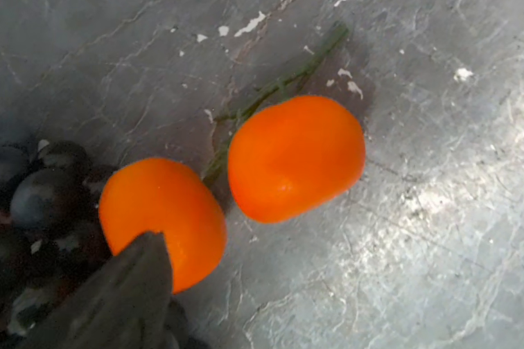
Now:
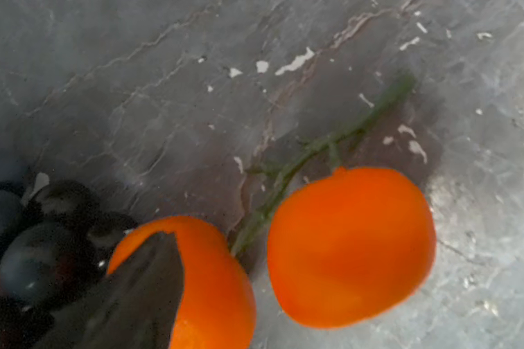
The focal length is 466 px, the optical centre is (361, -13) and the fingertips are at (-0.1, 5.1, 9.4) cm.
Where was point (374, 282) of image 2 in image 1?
[311, 176]
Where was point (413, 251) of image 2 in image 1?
[344, 151]
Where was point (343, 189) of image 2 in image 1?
[286, 108]
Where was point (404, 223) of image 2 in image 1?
[335, 129]
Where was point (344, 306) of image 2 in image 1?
[288, 198]
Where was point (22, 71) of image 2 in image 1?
[23, 54]
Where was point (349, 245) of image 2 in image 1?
[289, 148]
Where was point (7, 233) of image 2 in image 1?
[16, 176]
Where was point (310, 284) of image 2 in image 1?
[261, 182]
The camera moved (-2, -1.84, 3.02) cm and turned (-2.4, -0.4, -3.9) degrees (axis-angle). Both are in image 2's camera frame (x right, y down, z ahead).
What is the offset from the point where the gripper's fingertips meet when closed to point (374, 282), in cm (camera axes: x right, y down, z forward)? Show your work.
In image 1: (311, 176)
Lens distortion: small
With the camera's turn undone = (311, 176) rotated by (2.4, 0.4, 3.9) degrees = (303, 150)
Parallax in y = 150 − 282 = -132 px
Pixels from centre = 150 − (-13) = 163 px
Depth = (focal length × move down − pixels from centre × move ahead) / parallax = (466 × (-1.84) − 163 × 3.02) / (-132) = (-857.44 − 492.26) / (-132) = -1349.7 / (-132) = 10.2 cm
Right of the camera ≈ 0.3 cm
Down from the camera ≈ 6.0 cm
From the fingertips = (right, down, depth) − fingertips = (0.3, 6.0, 10.2) − (-0.1, 5.1, 9.4) = (0.4, 0.9, 0.8) cm
Between the fingers? maybe
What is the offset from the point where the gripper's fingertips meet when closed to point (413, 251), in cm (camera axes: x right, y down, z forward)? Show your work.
In image 1: (344, 151)
Lens distortion: small
With the camera's turn undone = (344, 151) rotated by (2.4, 0.4, 3.9) degrees = (337, 128)
Parallax in y = 128 − 251 = -123 px
Pixels from centre = 128 − (-13) = 141 px
Depth = (focal length × move down − pixels from centre × move ahead) / parallax = (466 × (-1.84) − 141 × 3.02) / (-123) = (-857.44 − 425.82) / (-123) = -1283.26 / (-123) = 10.4 cm
Right of the camera ≈ 1.2 cm
Down from the camera ≈ 5.5 cm
From the fingertips = (right, down, depth) − fingertips = (1.2, 5.5, 10.4) − (-0.1, 5.1, 9.4) = (1.3, 0.4, 1.0) cm
Between the fingers? maybe
